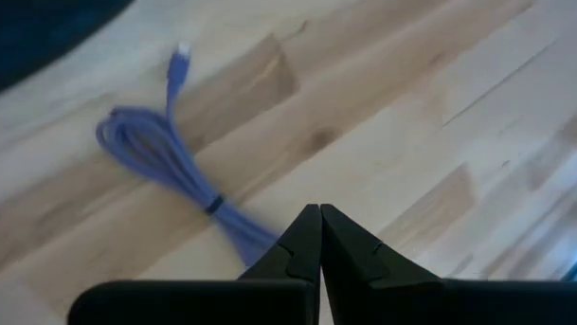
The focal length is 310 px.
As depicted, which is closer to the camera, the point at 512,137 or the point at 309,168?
the point at 309,168

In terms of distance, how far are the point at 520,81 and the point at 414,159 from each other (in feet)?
0.499

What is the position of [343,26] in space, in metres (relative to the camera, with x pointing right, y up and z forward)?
(0.039, 0.096, 0.217)

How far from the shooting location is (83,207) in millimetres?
170

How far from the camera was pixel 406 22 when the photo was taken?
0.779 ft

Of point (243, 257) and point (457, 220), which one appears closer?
point (243, 257)

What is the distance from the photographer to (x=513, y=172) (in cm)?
31.4

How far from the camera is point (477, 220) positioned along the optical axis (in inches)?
11.84

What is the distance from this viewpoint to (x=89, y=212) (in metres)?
0.171

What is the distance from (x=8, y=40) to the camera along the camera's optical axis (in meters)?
0.149

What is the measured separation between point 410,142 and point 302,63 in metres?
0.115

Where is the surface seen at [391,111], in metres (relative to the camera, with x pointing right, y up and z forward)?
(0.082, 0.041, 0.243)

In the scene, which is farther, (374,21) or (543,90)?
(543,90)

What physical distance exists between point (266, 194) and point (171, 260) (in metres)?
0.073

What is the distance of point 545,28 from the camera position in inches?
11.96

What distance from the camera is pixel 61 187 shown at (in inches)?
6.47

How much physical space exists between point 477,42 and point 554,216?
0.243m
